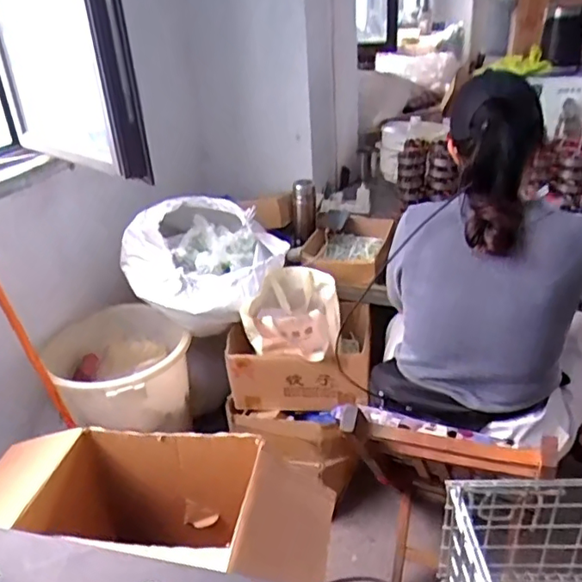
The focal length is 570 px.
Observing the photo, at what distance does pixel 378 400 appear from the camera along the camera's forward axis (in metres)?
1.169

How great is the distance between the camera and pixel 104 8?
111.3cm

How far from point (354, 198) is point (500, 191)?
0.916 meters

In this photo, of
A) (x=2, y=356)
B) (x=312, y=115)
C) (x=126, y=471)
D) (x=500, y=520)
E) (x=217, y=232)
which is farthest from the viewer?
(x=312, y=115)

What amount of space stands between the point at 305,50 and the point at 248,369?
1.244 metres

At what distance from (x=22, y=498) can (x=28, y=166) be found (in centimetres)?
85.9

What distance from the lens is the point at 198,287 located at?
148.2 centimetres

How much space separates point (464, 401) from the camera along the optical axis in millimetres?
1108

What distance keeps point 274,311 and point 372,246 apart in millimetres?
380

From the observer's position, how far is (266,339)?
141.6 cm

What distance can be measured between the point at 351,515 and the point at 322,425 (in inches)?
10.34

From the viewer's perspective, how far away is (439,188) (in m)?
1.749

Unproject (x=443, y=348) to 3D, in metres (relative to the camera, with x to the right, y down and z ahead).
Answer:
(0.296, 0.111, 1.105)

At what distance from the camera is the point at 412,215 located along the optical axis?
1.130m

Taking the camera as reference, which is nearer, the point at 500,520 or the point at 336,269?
the point at 500,520

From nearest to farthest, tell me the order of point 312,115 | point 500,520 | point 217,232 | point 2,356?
point 500,520 < point 2,356 < point 217,232 < point 312,115

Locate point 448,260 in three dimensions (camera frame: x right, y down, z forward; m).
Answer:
(0.286, -0.056, 1.038)

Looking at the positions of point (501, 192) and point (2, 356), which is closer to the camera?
point (501, 192)

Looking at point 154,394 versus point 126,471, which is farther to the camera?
point 154,394

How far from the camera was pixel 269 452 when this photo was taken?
1133 mm

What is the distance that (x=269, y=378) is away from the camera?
1466 millimetres

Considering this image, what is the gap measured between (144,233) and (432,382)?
0.882 meters

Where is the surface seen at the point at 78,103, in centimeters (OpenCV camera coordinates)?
(-47.7, -42.1, 128.2)
